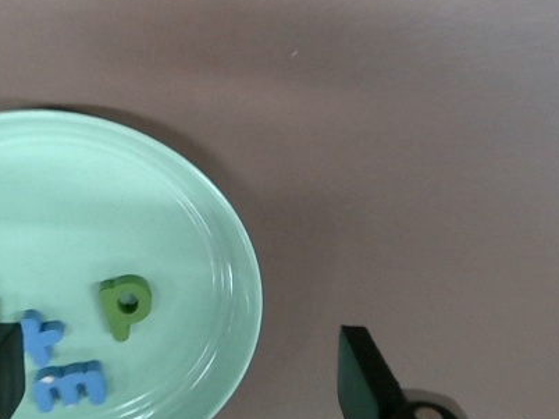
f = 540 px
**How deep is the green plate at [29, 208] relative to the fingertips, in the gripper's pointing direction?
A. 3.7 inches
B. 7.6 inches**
A

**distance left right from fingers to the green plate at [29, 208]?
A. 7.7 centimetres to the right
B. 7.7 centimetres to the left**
B

